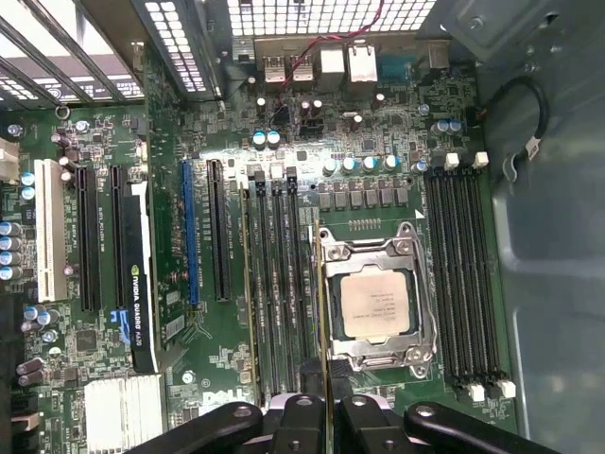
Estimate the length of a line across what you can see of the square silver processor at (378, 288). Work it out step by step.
True size ≈ 8.2 cm
Endpoints: (375, 239), (384, 367)
Size in pixels = √((384 − 375)² + (367 − 239)²) = 128 px
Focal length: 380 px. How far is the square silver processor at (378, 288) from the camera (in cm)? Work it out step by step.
Depth = focal length × true size / size in pixels = 380 × 8.2 / 128 = 24.3 cm
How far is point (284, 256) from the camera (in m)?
0.244
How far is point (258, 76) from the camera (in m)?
0.248
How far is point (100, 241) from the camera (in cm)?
23.7
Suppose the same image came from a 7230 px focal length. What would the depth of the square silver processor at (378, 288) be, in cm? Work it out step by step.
Depth = focal length × true size / size in pixels = 7230 × 8.2 / 128 = 463.2 cm
